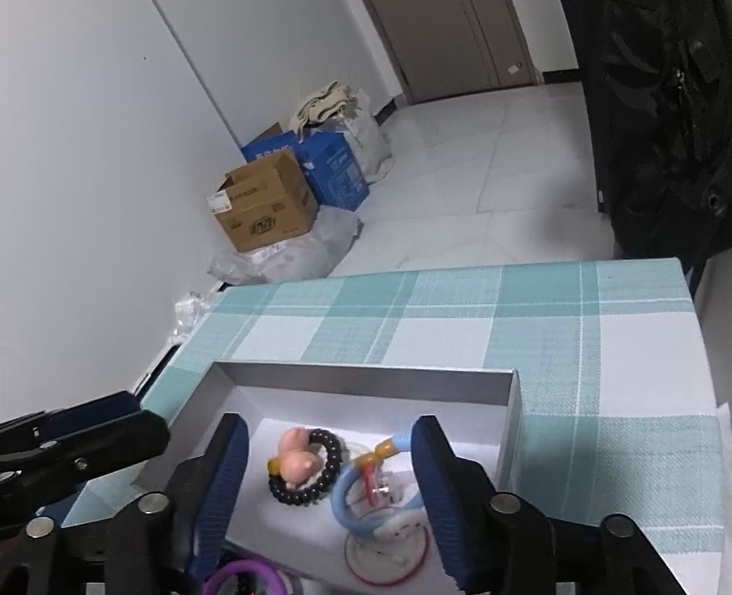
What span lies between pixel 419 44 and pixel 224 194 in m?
1.723

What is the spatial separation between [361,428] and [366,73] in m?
2.353

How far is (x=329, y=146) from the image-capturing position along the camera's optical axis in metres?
1.313

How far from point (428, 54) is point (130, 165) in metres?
1.892

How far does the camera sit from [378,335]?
0.972ft

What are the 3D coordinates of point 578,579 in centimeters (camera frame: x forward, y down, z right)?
(5.9, 5.6, 4.5)

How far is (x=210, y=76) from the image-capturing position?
46.78 inches

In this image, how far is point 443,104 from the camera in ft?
7.149

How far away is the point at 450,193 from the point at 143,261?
0.992 metres

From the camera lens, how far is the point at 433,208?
4.186 ft

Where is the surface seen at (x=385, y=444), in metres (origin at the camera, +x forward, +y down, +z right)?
(0.206, 0.078, 0.011)

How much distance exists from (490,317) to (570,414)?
94 millimetres

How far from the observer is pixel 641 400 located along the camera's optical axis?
0.173 metres

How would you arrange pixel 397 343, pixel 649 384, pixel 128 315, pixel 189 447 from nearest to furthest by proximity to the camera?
1. pixel 649 384
2. pixel 189 447
3. pixel 397 343
4. pixel 128 315

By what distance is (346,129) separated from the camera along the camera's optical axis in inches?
55.09

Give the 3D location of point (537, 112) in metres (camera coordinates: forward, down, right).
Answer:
(1.638, -0.871, 0.817)

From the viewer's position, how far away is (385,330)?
29.8 cm

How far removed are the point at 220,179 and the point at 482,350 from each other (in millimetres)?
1221

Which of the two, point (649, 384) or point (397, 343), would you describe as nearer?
point (649, 384)

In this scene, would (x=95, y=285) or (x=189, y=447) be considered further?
(x=95, y=285)

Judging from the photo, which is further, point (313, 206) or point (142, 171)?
point (313, 206)

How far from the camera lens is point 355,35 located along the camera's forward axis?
2023 millimetres

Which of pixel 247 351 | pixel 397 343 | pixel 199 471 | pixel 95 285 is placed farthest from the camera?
pixel 95 285
